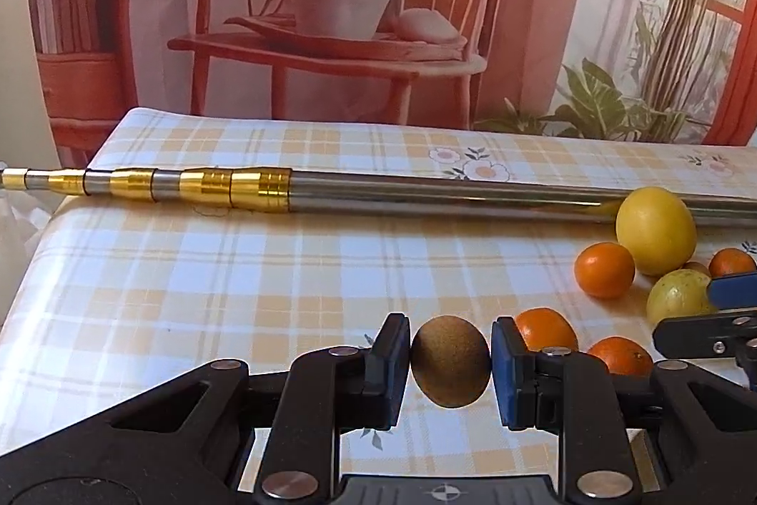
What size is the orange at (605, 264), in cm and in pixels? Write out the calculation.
Actual size ≈ 3.5 cm
Edges: (605, 242), (605, 298)
Size in pixels = 298 − 242 = 56 px
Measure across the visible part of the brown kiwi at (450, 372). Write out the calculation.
Actual size ≈ 2.5 cm
Edges: (450, 315), (450, 407)
Size in pixels = 407 − 315 = 92 px
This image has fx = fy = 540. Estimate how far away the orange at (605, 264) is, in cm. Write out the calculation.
Distance = focal length × actual size / size in pixels = 540 × 3.5 / 56 = 33.8 cm
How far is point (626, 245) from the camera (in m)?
0.350
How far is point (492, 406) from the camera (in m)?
0.258
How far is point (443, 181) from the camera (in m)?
0.372
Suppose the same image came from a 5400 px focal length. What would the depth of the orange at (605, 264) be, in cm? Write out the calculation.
Distance = focal length × actual size / size in pixels = 5400 × 3.5 / 56 = 337.5 cm
